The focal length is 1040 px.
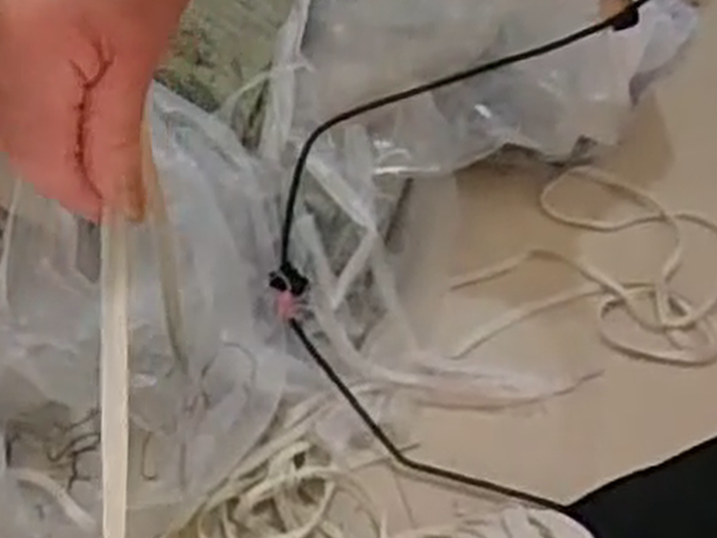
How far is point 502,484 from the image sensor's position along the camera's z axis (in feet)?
2.445

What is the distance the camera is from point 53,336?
647mm

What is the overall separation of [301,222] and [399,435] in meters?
0.163

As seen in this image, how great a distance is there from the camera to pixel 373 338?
2.560 feet

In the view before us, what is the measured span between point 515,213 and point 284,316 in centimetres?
22.2

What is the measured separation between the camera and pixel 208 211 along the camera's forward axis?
2.292 ft

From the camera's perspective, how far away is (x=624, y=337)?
2.687 feet

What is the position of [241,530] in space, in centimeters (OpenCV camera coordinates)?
(-8.1, 17.1, 70.7)

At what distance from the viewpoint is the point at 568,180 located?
87.3 cm

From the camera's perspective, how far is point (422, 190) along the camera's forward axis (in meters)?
0.822

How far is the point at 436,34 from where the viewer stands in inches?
30.18

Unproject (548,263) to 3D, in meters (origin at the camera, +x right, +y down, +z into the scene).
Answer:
(0.142, -0.007, 0.840)

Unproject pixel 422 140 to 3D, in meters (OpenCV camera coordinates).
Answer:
(0.044, -0.095, 0.770)

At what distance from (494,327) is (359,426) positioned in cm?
13.0

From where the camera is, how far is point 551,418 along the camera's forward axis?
0.778 m
